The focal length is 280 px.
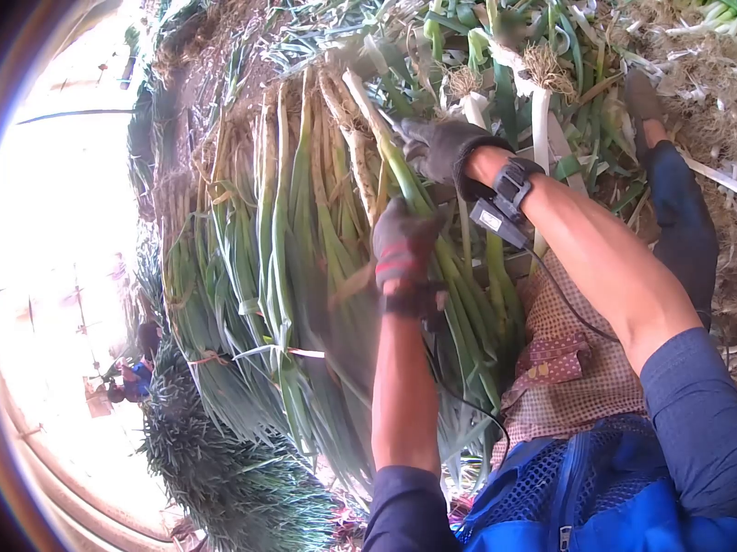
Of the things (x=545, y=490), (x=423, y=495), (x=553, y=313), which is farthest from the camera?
(x=553, y=313)

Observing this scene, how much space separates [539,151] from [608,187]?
43.5 centimetres

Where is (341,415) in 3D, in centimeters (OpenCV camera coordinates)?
(-6.0, 26.5, 49.1)

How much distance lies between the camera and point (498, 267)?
1.374 feet

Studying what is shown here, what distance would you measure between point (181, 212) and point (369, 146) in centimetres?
66.3

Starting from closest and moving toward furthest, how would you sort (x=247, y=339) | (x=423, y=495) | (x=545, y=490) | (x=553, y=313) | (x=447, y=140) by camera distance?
(x=545, y=490)
(x=423, y=495)
(x=447, y=140)
(x=553, y=313)
(x=247, y=339)

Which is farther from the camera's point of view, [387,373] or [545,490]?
[387,373]

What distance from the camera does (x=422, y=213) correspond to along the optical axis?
401 millimetres

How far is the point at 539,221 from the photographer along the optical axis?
21.7cm

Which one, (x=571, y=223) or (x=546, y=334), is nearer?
(x=571, y=223)

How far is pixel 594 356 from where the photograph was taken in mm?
278

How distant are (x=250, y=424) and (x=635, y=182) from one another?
1365 millimetres

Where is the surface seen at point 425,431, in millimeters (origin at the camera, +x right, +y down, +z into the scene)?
(56, 170, 268)

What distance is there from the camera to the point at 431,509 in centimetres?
21.0

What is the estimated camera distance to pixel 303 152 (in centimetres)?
49.0

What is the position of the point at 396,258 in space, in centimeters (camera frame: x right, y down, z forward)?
(3.4, -2.1, 34.0)

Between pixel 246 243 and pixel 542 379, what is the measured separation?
604 mm

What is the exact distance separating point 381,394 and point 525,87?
405 mm

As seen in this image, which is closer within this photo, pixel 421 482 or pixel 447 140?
pixel 421 482

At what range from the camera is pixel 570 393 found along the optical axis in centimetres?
28.7

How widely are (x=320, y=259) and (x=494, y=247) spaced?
291 millimetres

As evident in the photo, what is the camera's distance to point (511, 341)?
1.475 feet

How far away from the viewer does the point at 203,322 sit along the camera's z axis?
2.392ft
